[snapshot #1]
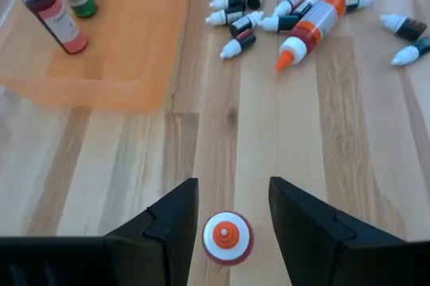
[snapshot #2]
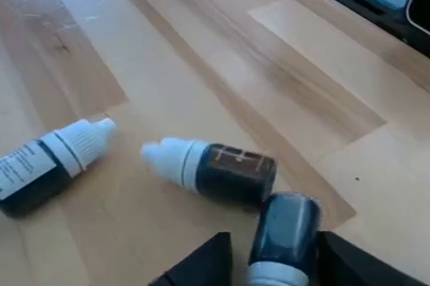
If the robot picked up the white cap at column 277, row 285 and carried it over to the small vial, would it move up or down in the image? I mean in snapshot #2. Up.
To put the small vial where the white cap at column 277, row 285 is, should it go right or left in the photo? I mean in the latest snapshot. Right.
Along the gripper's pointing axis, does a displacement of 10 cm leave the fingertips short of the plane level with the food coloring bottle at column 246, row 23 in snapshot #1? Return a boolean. True
